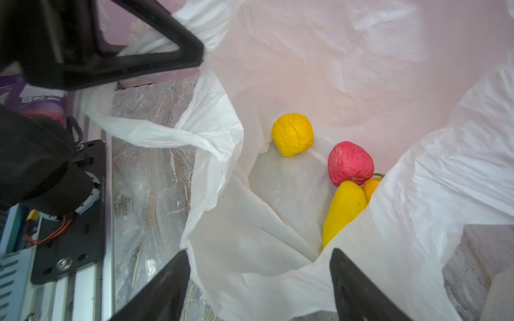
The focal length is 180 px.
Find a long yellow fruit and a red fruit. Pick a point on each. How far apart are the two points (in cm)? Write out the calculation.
Long yellow fruit: pixel (348, 204), depth ≈ 25.3 cm
Red fruit: pixel (350, 163), depth ≈ 27.2 cm
Difference across the image ≈ 5.5 cm
Depth difference = 27.2 - 25.3 = 1.9 cm
Distance = √(difference across the image² + depth difference²) = √(5.5² + 1.9²) = 5.8 cm
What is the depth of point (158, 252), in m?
0.24
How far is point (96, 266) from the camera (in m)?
0.23
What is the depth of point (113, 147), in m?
0.33
